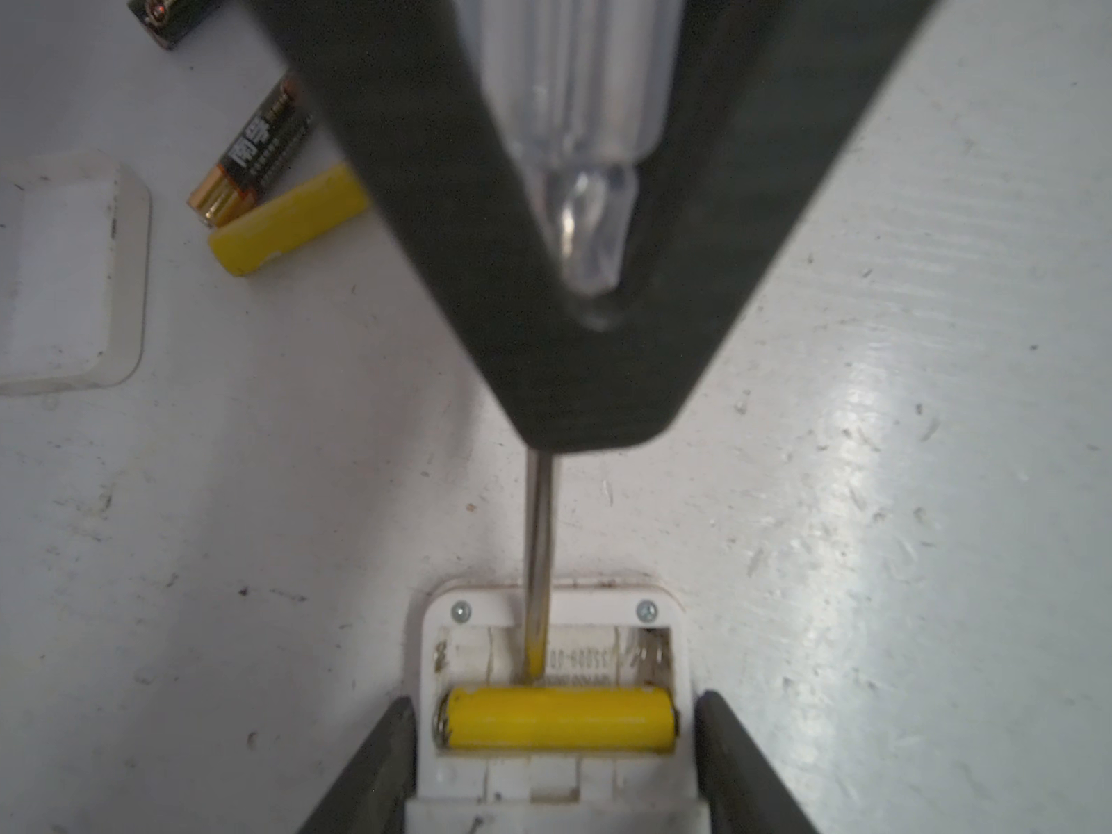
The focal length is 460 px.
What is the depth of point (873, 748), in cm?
9.4
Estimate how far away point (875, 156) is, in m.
0.112
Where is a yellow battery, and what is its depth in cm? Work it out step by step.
Pixel: (618, 719)
Edge pixels: (437, 718), (675, 720)
Apparent size = √((675 - 437)² + (720 - 718)²) = 238 px
Actual size ≈ 4.4 cm
Depth = focal length × actual size / apparent size = 460 × 4.4 / 238 = 8.5 cm
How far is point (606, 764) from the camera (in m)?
0.087
